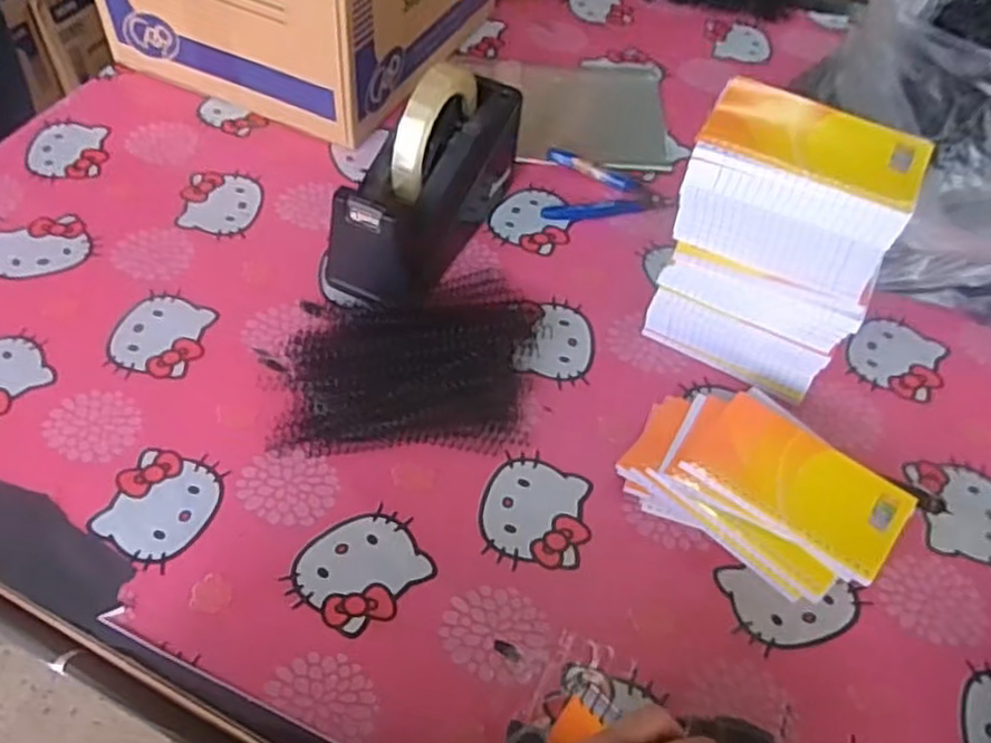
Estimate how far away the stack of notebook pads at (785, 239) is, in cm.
54.2
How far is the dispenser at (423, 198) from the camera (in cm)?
60.6
